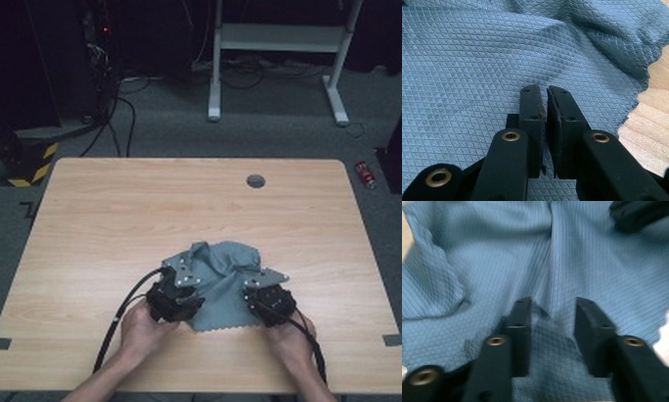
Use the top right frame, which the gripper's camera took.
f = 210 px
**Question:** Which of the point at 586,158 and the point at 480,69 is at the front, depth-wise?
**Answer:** The point at 586,158 sits closer.

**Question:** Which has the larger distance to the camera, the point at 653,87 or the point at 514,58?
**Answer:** The point at 653,87 is further.

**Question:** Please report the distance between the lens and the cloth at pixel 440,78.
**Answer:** Estimated at 0.099 m.

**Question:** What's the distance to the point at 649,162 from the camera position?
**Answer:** 0.115 m from the camera.

